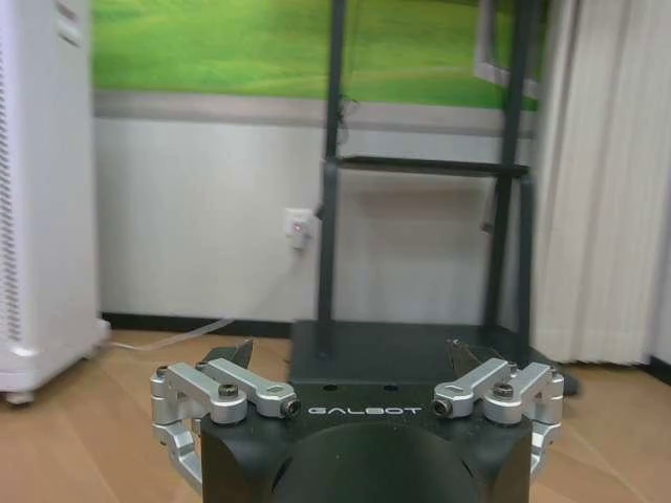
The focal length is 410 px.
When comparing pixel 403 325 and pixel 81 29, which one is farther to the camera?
pixel 403 325

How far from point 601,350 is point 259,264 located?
3.545ft

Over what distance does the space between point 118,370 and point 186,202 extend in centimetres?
53.3

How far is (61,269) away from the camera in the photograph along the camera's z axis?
93.0 cm

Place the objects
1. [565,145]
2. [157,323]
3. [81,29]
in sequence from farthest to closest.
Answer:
[157,323]
[565,145]
[81,29]

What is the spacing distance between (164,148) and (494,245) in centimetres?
105.7

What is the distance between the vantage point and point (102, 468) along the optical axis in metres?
0.713

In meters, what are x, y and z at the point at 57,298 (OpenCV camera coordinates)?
(-0.617, 0.098, 0.917)

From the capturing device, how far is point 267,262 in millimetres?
1335

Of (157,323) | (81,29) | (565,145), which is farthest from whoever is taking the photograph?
(157,323)

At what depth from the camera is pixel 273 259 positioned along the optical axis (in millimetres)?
1333

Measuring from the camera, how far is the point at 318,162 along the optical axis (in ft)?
4.211

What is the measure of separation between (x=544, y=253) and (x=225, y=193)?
0.981 metres

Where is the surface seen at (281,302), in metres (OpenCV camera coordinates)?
(-0.163, 0.157, 1.356)

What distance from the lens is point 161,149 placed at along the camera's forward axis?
1.275m

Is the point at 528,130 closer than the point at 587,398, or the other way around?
the point at 587,398

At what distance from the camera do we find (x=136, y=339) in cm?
128.9

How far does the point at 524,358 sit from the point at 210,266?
0.958 meters

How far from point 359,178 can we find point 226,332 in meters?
0.665

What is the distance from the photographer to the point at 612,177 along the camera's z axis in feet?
3.784

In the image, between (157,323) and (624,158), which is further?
(157,323)

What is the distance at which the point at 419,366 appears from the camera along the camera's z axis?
100.7cm

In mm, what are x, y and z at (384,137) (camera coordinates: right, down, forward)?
(166, -365, 1276)
